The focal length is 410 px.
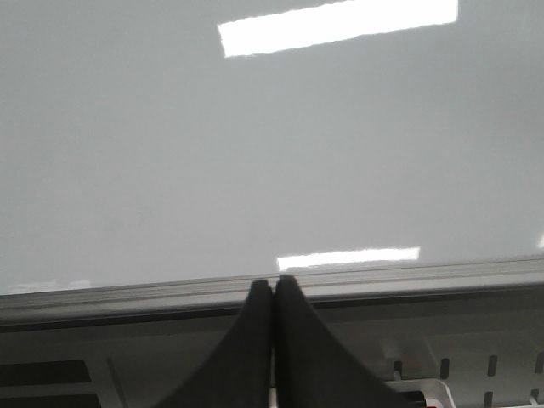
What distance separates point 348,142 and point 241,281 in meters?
0.125

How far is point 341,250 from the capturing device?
0.288 meters

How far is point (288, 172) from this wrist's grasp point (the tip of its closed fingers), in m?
0.189

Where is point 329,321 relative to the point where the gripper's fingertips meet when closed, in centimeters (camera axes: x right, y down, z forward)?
(4.3, 7.1, 22.1)

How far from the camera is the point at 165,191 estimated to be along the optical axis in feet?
1.012

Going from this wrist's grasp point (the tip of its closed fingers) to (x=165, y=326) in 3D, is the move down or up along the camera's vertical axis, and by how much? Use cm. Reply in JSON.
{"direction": "down", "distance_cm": 7.1}

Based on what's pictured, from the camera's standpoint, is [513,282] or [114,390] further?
[114,390]

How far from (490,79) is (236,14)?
0.187 m

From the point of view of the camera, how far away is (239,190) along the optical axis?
0.991 feet

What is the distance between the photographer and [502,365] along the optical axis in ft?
1.173

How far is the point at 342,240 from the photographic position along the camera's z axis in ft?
0.949

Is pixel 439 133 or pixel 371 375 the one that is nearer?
pixel 371 375

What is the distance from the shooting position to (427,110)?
11.61 inches

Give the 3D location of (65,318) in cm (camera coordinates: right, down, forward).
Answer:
(-14.8, 8.7, 29.6)

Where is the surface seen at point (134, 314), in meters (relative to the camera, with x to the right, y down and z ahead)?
(-0.098, 0.084, 0.292)

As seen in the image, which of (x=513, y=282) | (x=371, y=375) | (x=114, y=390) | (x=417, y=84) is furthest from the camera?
(x=114, y=390)

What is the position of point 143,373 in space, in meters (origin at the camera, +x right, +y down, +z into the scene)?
(-0.116, 0.156, 0.368)

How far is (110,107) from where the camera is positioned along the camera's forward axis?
0.320 meters

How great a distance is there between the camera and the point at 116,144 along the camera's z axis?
31.8 cm

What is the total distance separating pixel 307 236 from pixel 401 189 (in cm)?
7.4

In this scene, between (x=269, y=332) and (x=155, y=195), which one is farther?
(x=155, y=195)

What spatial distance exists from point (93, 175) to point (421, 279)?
24.8 cm

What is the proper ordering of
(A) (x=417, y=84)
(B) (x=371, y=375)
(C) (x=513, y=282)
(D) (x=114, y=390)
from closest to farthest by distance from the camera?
1. (B) (x=371, y=375)
2. (C) (x=513, y=282)
3. (A) (x=417, y=84)
4. (D) (x=114, y=390)

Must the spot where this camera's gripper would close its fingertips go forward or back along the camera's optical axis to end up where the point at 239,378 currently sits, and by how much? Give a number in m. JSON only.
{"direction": "back", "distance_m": 0.048}

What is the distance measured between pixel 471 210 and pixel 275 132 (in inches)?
5.74

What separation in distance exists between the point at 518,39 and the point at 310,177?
0.172 metres

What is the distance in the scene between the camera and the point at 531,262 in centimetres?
27.8
